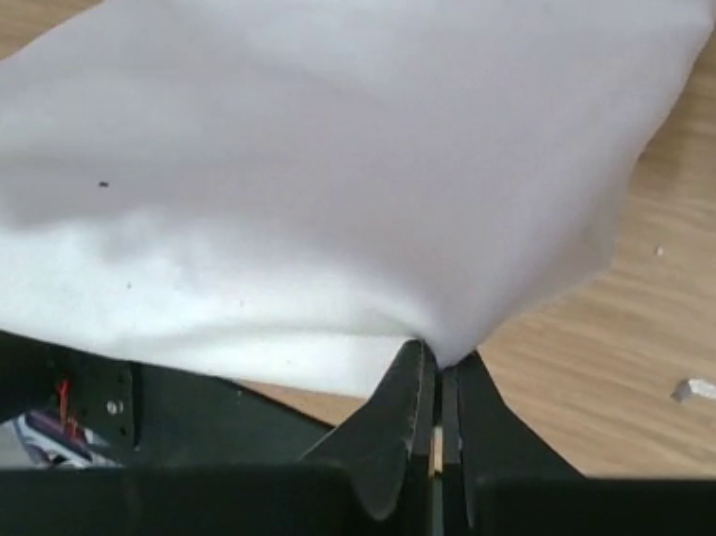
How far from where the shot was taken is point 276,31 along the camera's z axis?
11.76 inches

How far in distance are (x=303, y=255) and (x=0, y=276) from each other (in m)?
0.09

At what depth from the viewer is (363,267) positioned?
0.15 m

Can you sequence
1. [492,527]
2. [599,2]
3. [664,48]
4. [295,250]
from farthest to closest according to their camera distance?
[599,2] > [664,48] > [295,250] > [492,527]

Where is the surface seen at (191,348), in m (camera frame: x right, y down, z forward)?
(-0.038, 0.019, 0.179)

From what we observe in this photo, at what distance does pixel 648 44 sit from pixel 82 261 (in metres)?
0.19

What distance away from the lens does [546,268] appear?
0.569ft

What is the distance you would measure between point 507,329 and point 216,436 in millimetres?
226

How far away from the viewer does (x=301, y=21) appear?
300mm

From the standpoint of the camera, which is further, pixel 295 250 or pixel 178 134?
pixel 178 134

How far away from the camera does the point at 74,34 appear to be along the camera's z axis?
0.976ft

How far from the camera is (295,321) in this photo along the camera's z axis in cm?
16.1

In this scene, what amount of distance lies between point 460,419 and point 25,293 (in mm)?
140

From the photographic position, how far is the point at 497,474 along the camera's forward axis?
78mm

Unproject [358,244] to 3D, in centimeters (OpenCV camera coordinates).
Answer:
(0.0, -0.5, 16.5)

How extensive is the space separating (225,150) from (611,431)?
0.694 ft

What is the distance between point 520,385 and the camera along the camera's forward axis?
34.5 cm

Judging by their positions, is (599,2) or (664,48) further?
(599,2)

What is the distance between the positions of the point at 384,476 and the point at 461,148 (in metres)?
0.15

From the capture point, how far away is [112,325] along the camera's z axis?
0.18 meters

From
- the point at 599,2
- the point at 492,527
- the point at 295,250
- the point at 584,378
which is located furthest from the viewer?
the point at 584,378

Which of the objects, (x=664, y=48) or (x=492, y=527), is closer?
(x=492, y=527)

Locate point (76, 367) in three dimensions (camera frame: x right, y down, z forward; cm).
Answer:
(-19.3, 6.9, 53.9)
